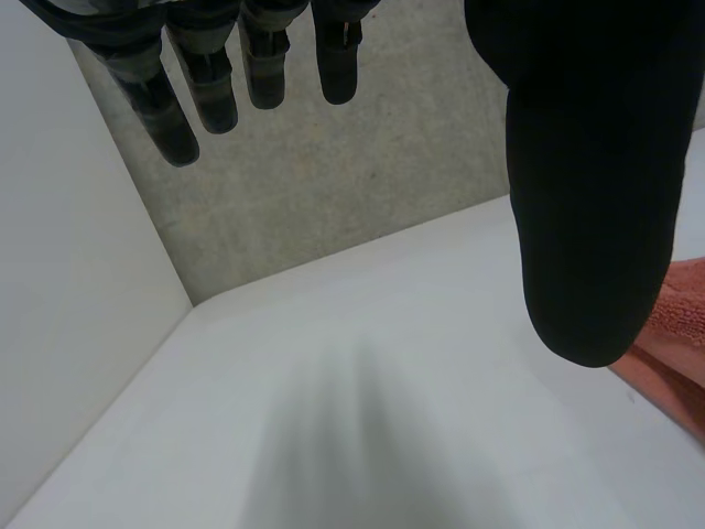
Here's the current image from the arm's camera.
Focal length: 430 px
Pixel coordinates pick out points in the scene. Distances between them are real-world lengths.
straight-line distance the spot at (392,261) to the spot at (177,506) ... 0.386 metres
straight-line distance the spot at (169,73) to the spot at (210,470) ... 0.580 metres
straight-line distance the spot at (392,379) to the spot at (18,302) ... 0.339 metres
farther item, the spot at (392,261) vs the spot at (177,506) ... the spot at (392,261)
the spot at (392,379) distance to camera ... 0.306 metres
